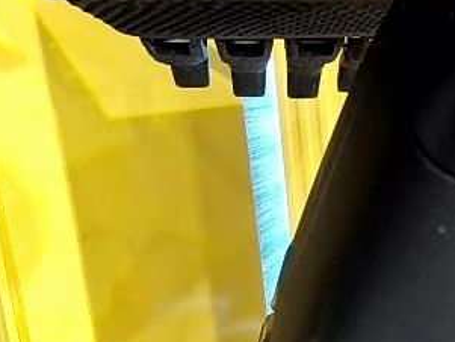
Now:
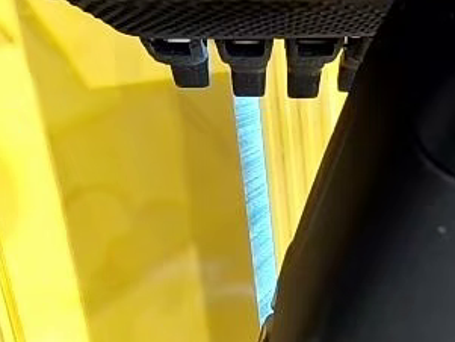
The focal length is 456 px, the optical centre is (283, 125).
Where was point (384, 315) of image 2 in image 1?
on the gripper
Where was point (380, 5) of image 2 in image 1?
on the gripper
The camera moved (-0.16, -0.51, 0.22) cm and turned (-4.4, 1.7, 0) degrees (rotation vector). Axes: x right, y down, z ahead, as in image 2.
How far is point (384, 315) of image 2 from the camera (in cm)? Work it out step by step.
In image 1: it moves with the camera, so can't triangulate
Depth: about 5.7 cm
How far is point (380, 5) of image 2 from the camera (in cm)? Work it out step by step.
In image 1: it moves with the camera, so can't triangulate
Depth: about 6.9 cm
